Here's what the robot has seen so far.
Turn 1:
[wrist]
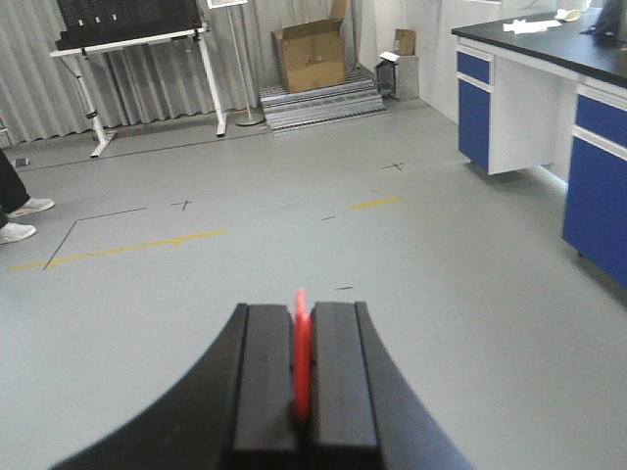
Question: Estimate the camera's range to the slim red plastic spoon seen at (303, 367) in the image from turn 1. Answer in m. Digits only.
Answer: 0.09

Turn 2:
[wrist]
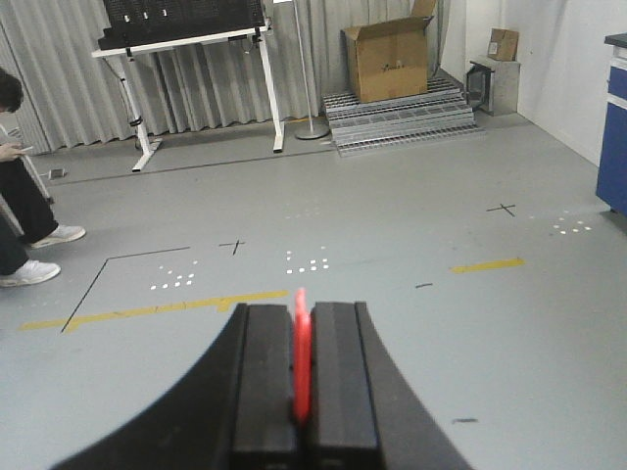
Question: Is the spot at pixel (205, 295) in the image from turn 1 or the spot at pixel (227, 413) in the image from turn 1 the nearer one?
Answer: spot at pixel (227, 413) in the image from turn 1

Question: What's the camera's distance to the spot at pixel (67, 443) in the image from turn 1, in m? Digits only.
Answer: 1.42

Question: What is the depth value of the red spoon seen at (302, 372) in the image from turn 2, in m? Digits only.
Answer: 0.09

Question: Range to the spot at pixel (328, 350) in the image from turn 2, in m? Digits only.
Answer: 0.10

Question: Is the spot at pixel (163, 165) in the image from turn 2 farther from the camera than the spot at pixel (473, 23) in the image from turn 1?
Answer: yes

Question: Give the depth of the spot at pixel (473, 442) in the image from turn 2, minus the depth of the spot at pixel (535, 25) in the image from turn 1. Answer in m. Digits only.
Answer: -0.86

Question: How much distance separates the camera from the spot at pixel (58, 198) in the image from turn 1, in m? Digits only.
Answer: 3.13

